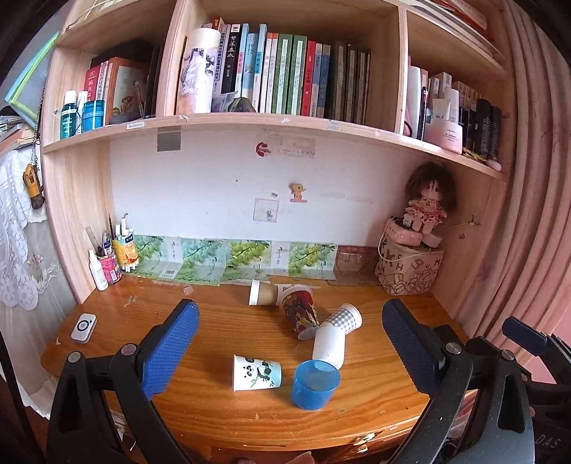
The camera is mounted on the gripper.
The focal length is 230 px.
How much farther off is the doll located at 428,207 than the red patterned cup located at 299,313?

10.4cm.

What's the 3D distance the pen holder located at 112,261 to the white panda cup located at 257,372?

56.0cm.

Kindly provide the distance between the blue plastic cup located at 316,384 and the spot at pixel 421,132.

46.6cm.

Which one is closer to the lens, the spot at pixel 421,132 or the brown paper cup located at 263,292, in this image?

The spot at pixel 421,132.

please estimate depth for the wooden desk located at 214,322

50.4cm.

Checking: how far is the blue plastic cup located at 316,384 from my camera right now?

28.3cm.

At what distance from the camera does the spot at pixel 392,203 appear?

68.0cm.

